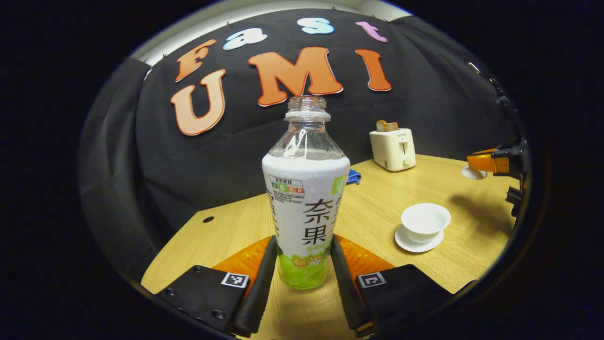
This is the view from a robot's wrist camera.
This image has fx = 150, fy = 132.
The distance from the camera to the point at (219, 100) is 46.4 cm.
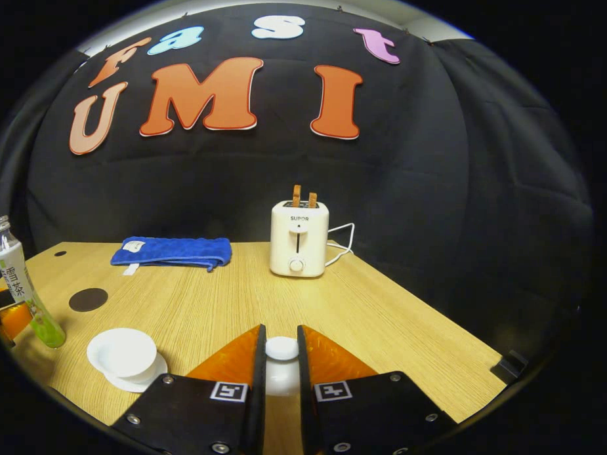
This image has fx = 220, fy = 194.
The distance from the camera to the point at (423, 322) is 26.4 cm.
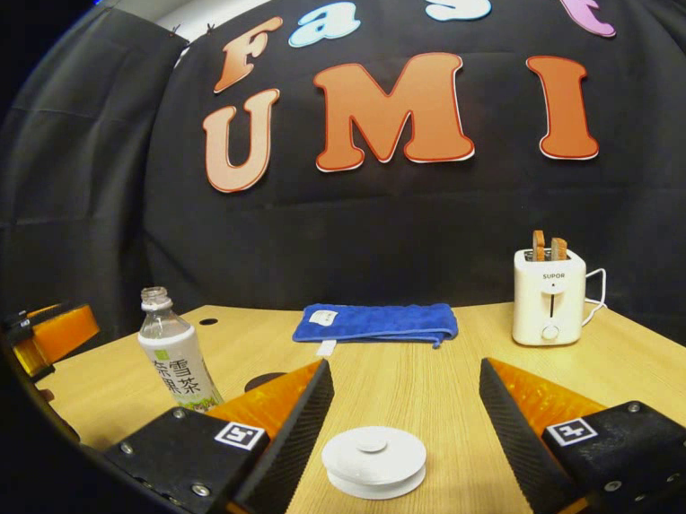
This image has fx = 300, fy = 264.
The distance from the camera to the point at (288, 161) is 66.1 cm.
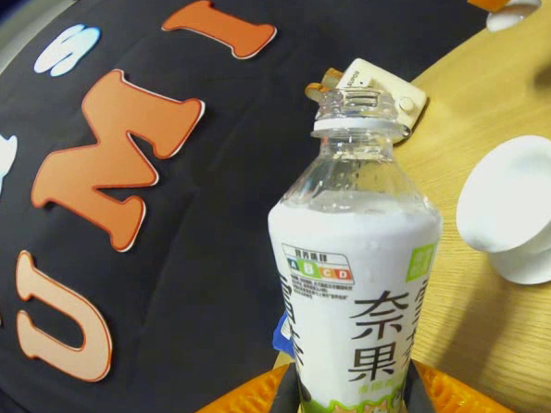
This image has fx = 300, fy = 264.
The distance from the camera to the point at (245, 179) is 58.0 cm.
